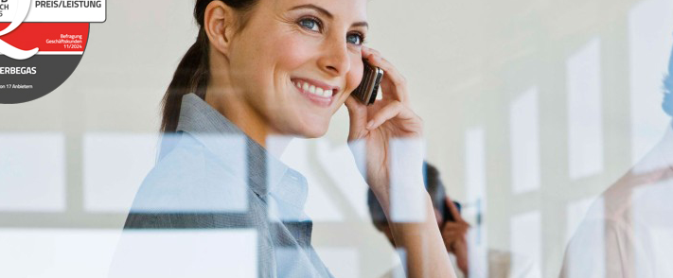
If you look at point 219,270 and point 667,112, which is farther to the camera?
point 667,112

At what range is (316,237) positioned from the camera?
57.4 inches

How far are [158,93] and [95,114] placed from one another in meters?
0.10

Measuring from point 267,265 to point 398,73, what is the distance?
37cm

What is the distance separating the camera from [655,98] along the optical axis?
162 centimetres

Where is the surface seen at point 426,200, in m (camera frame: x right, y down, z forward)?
(0.14, 0.10, 1.50)

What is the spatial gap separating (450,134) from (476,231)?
159 millimetres

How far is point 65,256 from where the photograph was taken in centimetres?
141

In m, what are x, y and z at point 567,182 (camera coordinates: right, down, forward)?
(0.38, 0.07, 1.56)

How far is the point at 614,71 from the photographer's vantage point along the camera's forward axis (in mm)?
1599

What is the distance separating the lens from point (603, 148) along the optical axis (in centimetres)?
159

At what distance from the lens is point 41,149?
1443mm

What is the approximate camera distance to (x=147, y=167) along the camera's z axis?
1.45m

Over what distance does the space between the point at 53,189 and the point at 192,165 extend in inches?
8.1

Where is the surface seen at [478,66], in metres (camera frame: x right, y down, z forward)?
(0.23, -0.12, 1.54)

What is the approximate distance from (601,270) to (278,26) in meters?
0.67

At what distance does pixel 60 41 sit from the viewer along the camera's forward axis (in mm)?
1480

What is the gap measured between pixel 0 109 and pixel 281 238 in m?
0.46

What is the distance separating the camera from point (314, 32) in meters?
1.44
